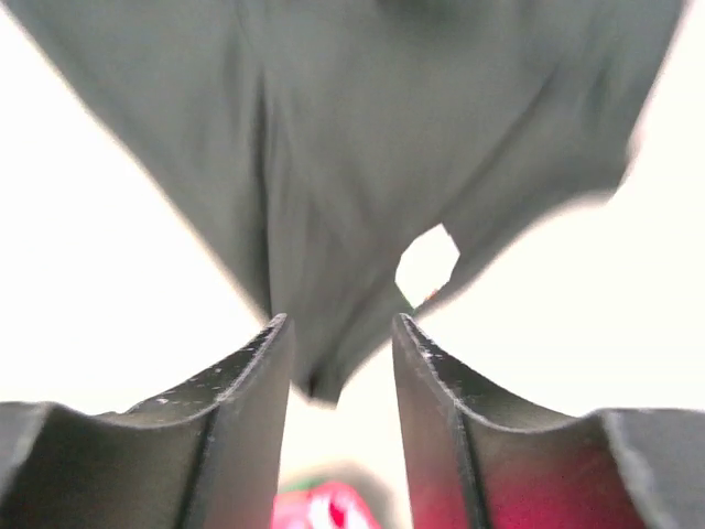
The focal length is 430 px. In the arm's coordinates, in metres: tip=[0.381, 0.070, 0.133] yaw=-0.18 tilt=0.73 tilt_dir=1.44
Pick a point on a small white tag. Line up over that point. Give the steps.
Small white tag: pixel (426, 263)
Where the gripper would land: (352, 274)
Gap right in the picture ≈ 0.045 m
Gap up in the picture ≈ 0.007 m
Picture right, in the arm's axes = (cos(yaw), sin(yaw)) = (cos(-0.18), sin(-0.18)) = (0.984, -0.179)
Picture up, in the arm's axes = (-sin(yaw), cos(yaw)) = (0.179, 0.984)
Move = gap right × picture right + gap up × picture up = 0.045 × (0.984, -0.179) + 0.007 × (0.179, 0.984) = (0.046, -0.001) m
New position = tip + move = (0.381, 0.070) + (0.046, -0.001) = (0.427, 0.069) m
Distance to move = √(0.046² + (-0.001)²) = 0.046 m
Already lined up (within 0.02 m)? 0.046 ≥ 0.02, so no
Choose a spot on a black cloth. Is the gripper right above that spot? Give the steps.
Black cloth: pixel (314, 131)
Where the gripper would land: (352, 274)
Gap right in the picture ≈ -0.022 m
Gap up in the picture ≈ 0.084 m
Picture right, in the arm's axes = (cos(yaw), sin(yaw)) = (cos(-0.18), sin(-0.18)) = (0.984, -0.179)
Picture up, in the arm's axes = (-sin(yaw), cos(yaw)) = (0.179, 0.984)
Move = gap right × picture right + gap up × picture up = -0.022 × (0.984, -0.179) + 0.084 × (0.179, 0.984) = (-0.007, 0.087) m
New position = tip + move = (0.381, 0.070) + (-0.007, 0.087) = (0.374, 0.157) m
Distance to move = √((-0.007)² + 0.087²) = 0.087 m
Lined up (within 0.02 m)? 0.087 ≥ 0.02, so no
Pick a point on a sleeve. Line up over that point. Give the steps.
Sleeve: pixel (167, 71)
Where the gripper would land: (352, 274)
Gap right in the picture ≈ -0.109 m
Gap up in the picture ≈ 0.119 m
Picture right, in the arm's axes = (cos(yaw), sin(yaw)) = (cos(-0.18), sin(-0.18)) = (0.984, -0.179)
Picture up, in the arm's axes = (-sin(yaw), cos(yaw)) = (0.179, 0.984)
Move = gap right × picture right + gap up × picture up = -0.109 × (0.984, -0.179) + 0.119 × (0.179, 0.984) = (-0.086, 0.137) m
New position = tip + move = (0.381, 0.070) + (-0.086, 0.137) = (0.295, 0.207) m
Distance to move = √((-0.086)² + 0.137²) = 0.162 m
Already lined up (within 0.02 m)? 0.162 ≥ 0.02, so no
